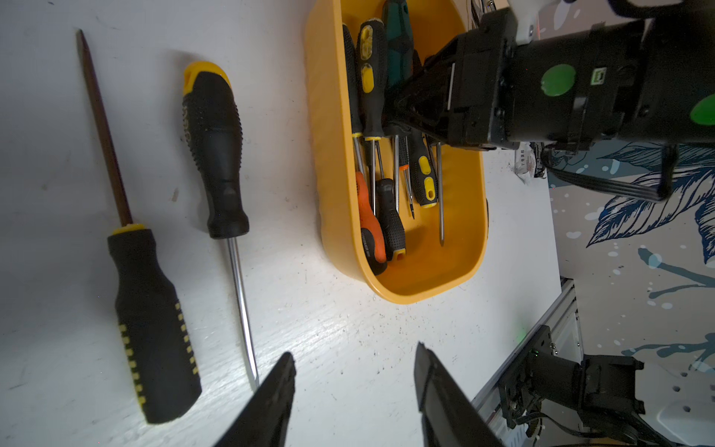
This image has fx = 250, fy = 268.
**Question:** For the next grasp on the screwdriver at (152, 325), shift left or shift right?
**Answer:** Left.

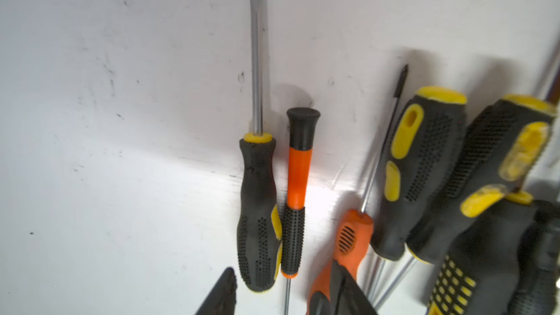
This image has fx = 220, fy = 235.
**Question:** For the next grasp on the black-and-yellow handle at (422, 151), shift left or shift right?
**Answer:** Right.

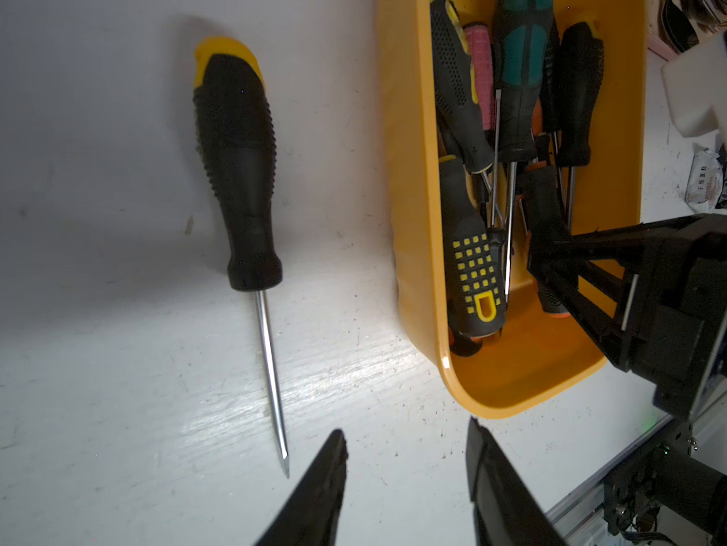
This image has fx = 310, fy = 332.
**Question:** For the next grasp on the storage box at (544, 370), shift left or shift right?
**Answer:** Right.

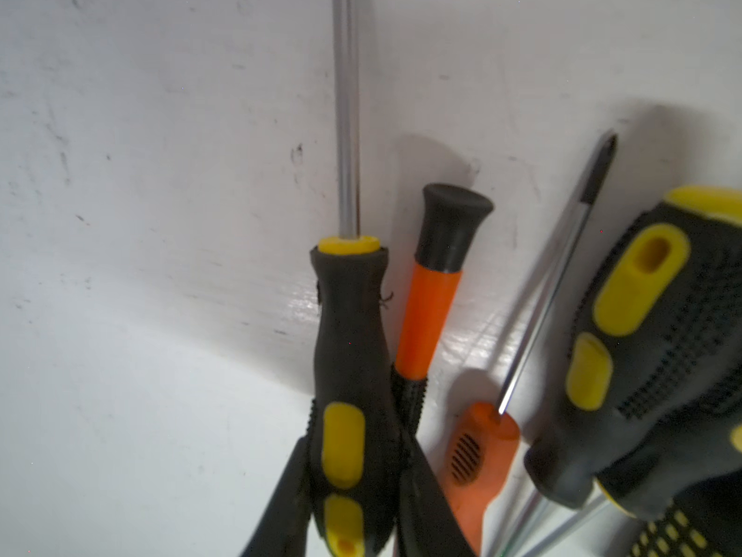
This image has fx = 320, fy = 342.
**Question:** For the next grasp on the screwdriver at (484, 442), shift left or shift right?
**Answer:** Right.

